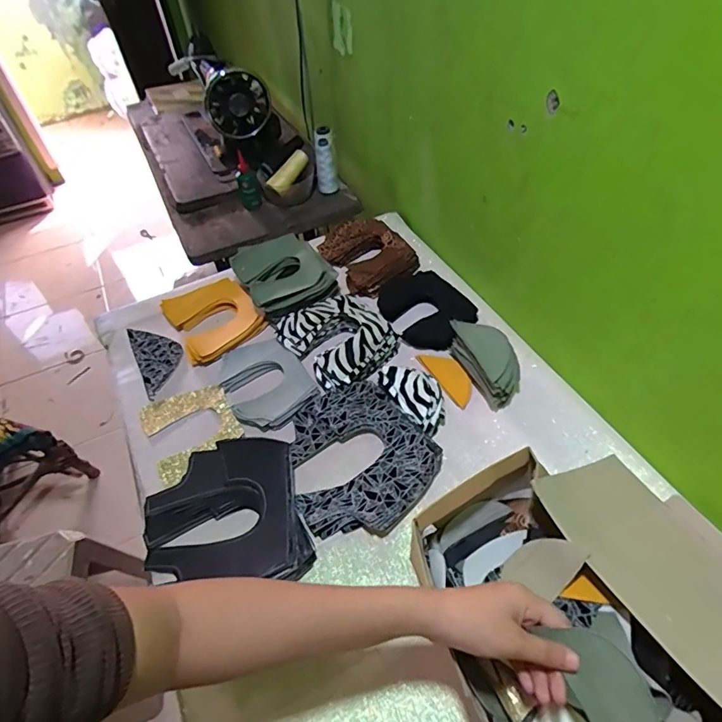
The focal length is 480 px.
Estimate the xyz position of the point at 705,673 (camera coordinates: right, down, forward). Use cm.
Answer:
(28.2, 25.6, 38.9)

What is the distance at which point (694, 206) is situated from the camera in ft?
1.411

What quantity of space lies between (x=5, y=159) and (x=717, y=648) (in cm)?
290.1

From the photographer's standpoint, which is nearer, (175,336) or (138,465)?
(138,465)

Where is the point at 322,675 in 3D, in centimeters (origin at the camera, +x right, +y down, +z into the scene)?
(-4.0, 32.4, 49.0)

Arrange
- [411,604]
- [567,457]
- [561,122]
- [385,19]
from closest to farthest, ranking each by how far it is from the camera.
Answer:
[411,604] < [561,122] < [567,457] < [385,19]

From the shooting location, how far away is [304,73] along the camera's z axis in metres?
1.038

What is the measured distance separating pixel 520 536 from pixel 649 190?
15.03 inches

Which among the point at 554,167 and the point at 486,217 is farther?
the point at 486,217

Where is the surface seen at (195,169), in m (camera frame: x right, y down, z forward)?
(-0.402, -0.466, 1.155)

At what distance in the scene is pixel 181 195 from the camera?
106.1cm

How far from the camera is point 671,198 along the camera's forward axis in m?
0.450

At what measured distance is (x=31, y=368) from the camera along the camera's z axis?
1.753 m

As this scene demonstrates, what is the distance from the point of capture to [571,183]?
1.850 feet

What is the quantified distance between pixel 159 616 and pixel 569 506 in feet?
1.300

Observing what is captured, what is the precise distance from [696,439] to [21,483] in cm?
156.7

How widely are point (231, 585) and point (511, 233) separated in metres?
0.581

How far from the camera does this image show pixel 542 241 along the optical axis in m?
0.649

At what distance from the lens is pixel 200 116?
1269 mm

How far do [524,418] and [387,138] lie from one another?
1.993 ft

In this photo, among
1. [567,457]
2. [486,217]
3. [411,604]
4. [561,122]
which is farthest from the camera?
[486,217]

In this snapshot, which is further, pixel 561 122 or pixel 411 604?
pixel 561 122

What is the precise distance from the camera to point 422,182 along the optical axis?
87.7 centimetres
